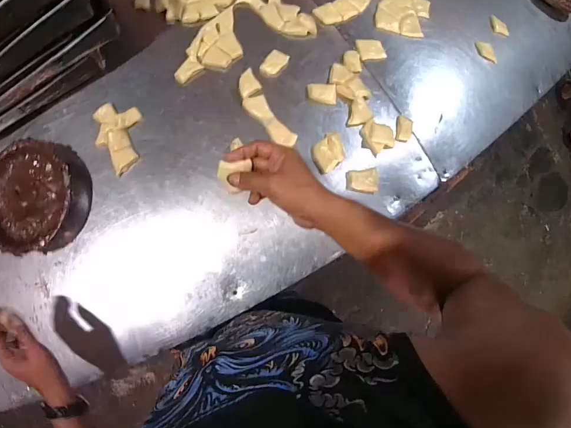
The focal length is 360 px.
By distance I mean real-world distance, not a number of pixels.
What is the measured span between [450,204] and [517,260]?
51.5 centimetres

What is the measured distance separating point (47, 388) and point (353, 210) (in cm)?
41.4

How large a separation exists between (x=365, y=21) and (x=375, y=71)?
108 mm

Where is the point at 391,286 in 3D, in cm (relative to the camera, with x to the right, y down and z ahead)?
(12.1, 8.4, 39.2)

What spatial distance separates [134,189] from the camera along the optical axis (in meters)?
0.52

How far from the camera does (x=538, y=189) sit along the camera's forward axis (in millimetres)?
1454

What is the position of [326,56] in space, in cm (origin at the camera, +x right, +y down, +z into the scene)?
(7.8, -27.5, 59.0)

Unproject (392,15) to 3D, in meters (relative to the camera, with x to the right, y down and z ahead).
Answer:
(0.223, -0.381, 0.610)

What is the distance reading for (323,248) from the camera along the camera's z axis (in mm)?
546

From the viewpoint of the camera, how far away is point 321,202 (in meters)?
0.38

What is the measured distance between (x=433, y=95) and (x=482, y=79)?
14.5cm

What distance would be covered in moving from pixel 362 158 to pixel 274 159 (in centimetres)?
20.2

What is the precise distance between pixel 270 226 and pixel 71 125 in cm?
37.6

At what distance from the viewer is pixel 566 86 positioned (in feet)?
4.99

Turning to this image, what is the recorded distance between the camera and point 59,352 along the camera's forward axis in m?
0.47

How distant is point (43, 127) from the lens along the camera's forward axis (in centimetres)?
51.3

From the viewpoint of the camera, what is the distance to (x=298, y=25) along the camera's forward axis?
0.58 meters

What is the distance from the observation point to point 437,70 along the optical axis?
612 millimetres
